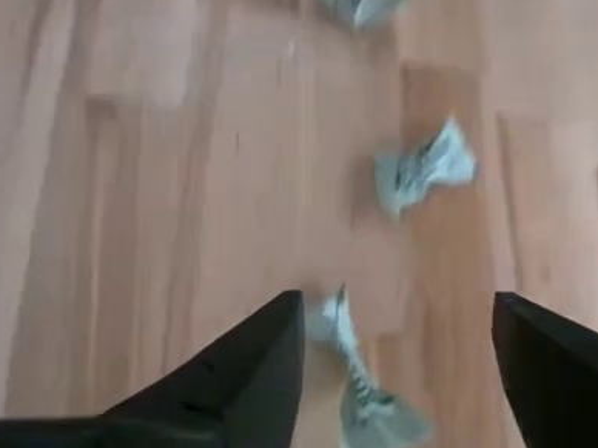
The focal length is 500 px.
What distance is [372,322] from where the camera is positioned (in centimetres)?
18.3

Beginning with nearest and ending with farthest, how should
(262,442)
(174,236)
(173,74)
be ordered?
1. (262,442)
2. (174,236)
3. (173,74)

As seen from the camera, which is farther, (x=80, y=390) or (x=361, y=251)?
(x=361, y=251)

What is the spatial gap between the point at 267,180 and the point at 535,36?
0.509 ft

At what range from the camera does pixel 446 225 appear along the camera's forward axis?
0.650 feet

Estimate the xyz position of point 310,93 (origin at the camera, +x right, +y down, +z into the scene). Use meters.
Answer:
(0.005, -0.055, 0.210)

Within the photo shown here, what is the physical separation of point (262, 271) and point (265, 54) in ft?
0.306

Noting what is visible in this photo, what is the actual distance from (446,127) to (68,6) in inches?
6.31

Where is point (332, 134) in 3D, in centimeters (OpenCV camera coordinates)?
(1.4, -3.7, 20.5)

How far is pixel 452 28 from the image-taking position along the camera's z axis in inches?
9.06

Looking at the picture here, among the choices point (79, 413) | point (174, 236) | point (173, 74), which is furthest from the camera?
point (173, 74)

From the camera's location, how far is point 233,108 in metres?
0.204

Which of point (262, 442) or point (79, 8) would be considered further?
point (79, 8)

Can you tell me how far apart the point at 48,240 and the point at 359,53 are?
0.471 feet

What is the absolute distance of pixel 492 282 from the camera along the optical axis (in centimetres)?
19.3

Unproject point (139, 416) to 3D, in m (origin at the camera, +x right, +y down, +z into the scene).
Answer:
(-0.018, 0.022, 0.059)

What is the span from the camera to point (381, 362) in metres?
0.179

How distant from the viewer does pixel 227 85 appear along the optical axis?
0.207 metres

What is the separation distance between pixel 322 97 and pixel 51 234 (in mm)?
114

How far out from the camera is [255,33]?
21.6 centimetres

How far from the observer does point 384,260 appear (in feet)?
0.626

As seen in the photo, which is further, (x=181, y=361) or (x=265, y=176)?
(x=265, y=176)

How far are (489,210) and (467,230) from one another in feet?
0.047
